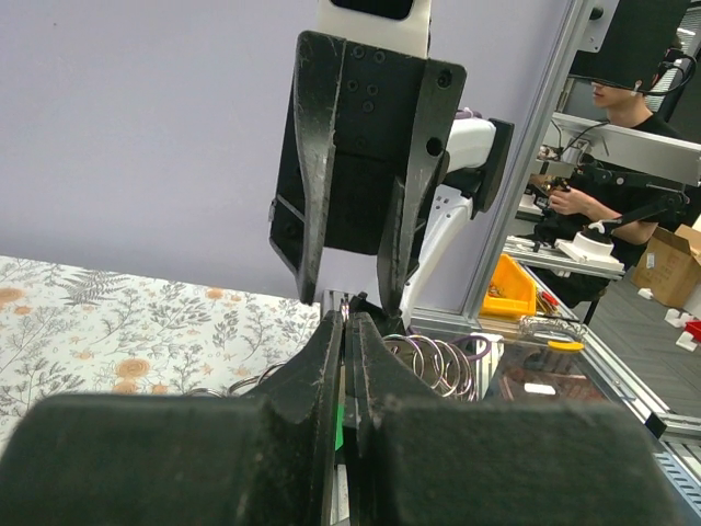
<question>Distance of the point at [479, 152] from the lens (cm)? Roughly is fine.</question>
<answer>51 centimetres.</answer>
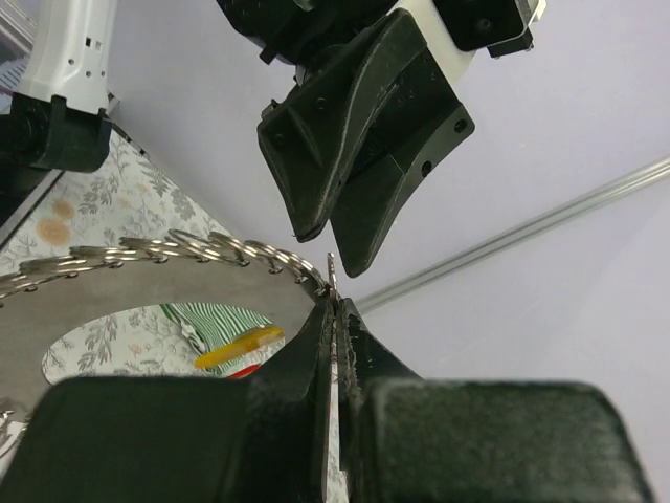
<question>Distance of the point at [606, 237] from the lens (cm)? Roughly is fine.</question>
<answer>83 centimetres.</answer>
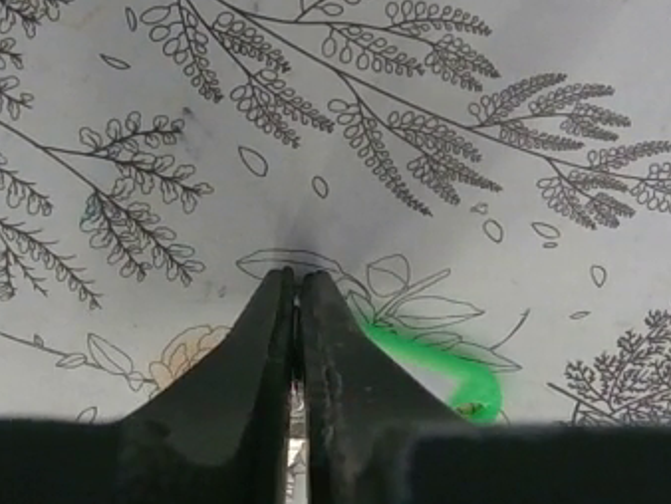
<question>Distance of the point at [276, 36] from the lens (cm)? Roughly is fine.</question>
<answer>13 centimetres.</answer>
